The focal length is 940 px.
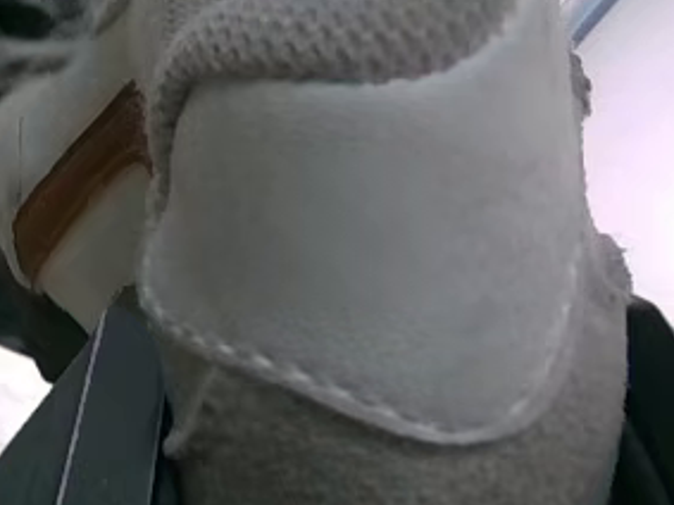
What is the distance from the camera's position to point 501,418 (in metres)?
0.06

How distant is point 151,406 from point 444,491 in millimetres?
23

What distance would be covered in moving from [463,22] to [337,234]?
0.02m

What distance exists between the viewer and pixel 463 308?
0.207 ft

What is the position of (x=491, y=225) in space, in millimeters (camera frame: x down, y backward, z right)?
(-2, -63, 10)

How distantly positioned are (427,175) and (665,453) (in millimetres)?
27

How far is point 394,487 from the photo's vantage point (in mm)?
63

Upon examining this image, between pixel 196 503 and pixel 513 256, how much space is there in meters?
0.03

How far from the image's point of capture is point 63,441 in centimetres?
6.8

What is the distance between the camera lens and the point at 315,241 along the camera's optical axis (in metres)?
0.06

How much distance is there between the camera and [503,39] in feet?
0.21

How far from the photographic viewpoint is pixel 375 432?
0.204 ft

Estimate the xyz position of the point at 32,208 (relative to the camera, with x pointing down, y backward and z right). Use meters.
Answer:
(-0.006, -0.117, -0.039)

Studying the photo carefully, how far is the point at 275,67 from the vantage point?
6.1 cm

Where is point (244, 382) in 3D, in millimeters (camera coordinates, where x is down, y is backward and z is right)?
(9, -64, -6)

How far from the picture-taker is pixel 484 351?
0.06 m

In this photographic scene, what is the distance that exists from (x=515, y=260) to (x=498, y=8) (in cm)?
1.7
